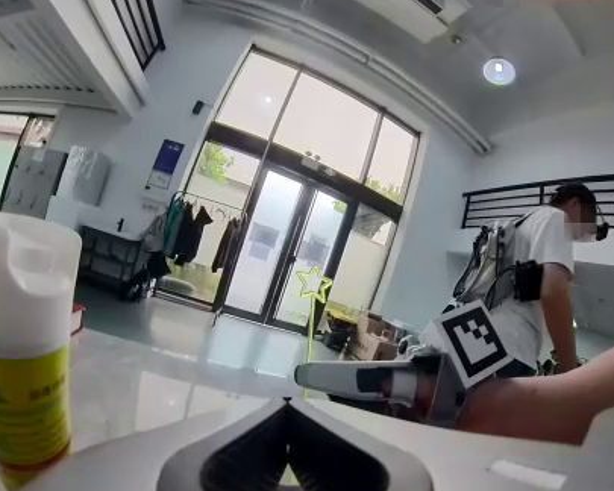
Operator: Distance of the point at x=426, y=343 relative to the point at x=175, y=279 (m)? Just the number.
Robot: 3.46
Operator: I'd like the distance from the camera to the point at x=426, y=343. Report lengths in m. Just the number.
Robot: 0.20
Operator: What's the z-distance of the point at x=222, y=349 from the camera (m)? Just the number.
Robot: 2.02
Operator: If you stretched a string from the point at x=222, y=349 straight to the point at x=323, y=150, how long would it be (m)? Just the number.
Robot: 3.32
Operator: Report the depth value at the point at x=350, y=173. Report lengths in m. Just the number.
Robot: 3.91
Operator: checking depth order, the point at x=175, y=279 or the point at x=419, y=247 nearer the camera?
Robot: point at x=175, y=279
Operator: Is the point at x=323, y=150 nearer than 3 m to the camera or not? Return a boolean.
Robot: False
